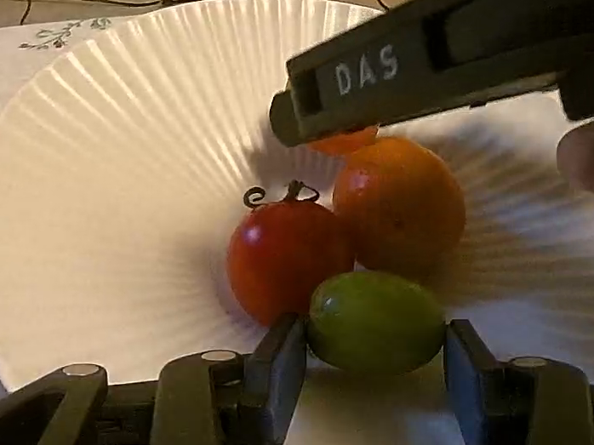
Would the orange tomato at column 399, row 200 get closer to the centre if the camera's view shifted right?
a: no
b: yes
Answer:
b
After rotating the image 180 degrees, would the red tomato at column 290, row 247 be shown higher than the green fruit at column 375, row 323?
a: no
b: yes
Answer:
a
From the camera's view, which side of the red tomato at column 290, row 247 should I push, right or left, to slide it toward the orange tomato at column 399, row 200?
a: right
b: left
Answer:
b
